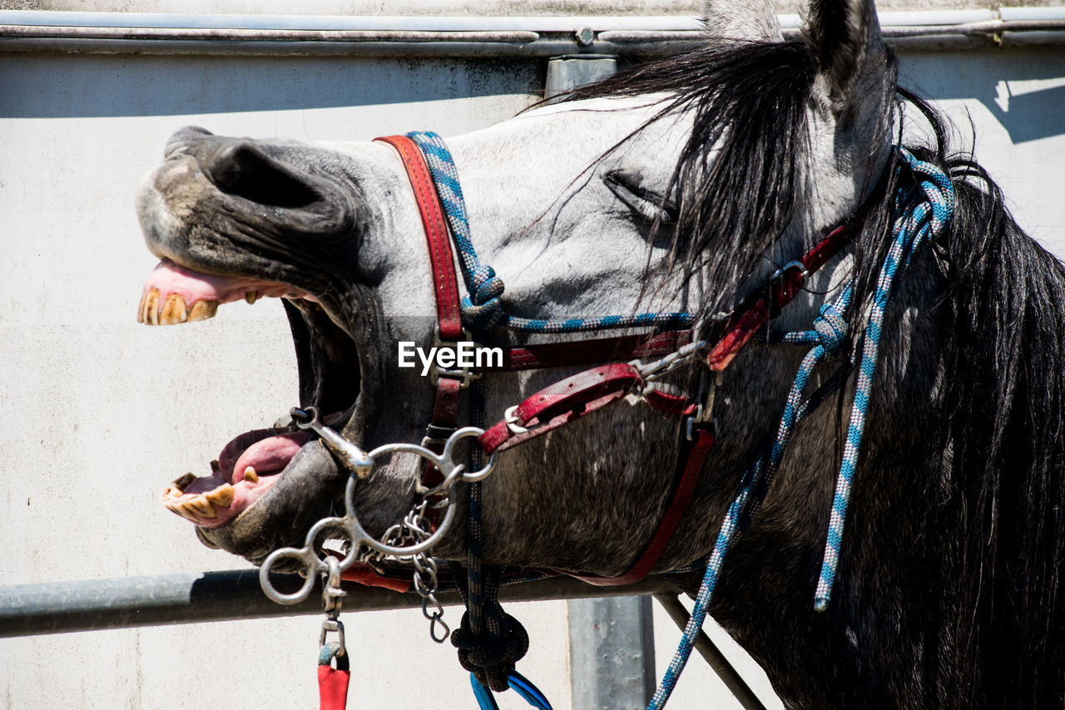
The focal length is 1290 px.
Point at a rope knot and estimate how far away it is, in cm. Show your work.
Position in the image: (491, 650)
Endpoints: (459, 657), (528, 644)
Size in the image = √((528 - 459)² + (657 - 644)²) = 70 px
True size ≈ 6.2 cm
Depth = focal length × true size / size in the image = 1290 × 6.2 / 70 = 114.3 cm
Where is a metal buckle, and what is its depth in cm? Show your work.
Position in the image: (455, 349)
Endpoints: (439, 326), (460, 387)
Size in the image = √((460 - 439)² + (387 - 326)²) = 65 px
True size ≈ 5.1 cm
Depth = focal length × true size / size in the image = 1290 × 5.1 / 65 = 101.2 cm
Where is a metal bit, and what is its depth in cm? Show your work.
Position in the image: (334, 441)
Endpoints: (293, 406), (369, 471)
Size in the image = √((369 - 293)² + (471 - 406)²) = 100 px
True size ≈ 7.6 cm
Depth = focal length × true size / size in the image = 1290 × 7.6 / 100 = 98.0 cm
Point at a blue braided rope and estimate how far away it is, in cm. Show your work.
Position in the image: (900, 253)
Endpoints: (814, 604), (928, 164)
Size in the image = √((928 - 814)² + (604 - 164)²) = 455 px
True size ≈ 38.2 cm
Depth = focal length × true size / size in the image = 1290 × 38.2 / 455 = 108.3 cm
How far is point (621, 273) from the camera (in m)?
1.05
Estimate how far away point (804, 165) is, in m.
1.08
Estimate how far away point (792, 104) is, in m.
1.09
